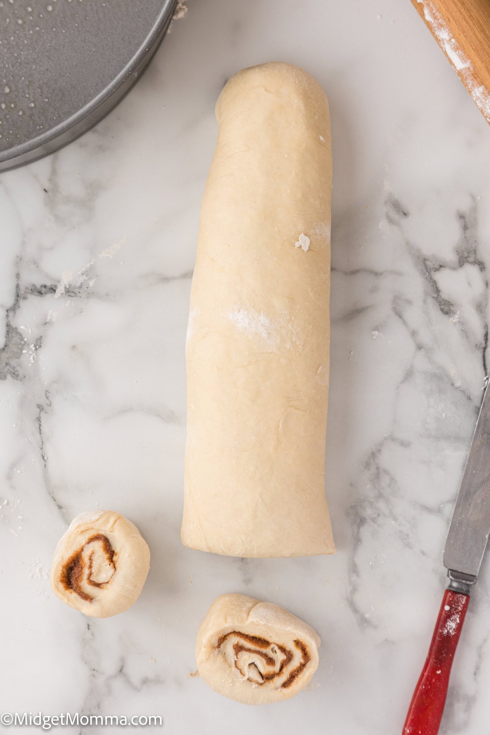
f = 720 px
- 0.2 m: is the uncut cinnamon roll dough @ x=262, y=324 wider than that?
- No
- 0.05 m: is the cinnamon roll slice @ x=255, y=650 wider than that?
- Yes
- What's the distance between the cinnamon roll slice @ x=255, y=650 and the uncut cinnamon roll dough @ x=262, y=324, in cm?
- Approximately 20.9 cm
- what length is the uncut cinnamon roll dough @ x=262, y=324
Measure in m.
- Approximately 0.303 m
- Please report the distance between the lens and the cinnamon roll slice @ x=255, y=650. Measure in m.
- Approximately 0.463 m
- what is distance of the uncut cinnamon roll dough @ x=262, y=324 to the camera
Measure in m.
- Approximately 0.439 m
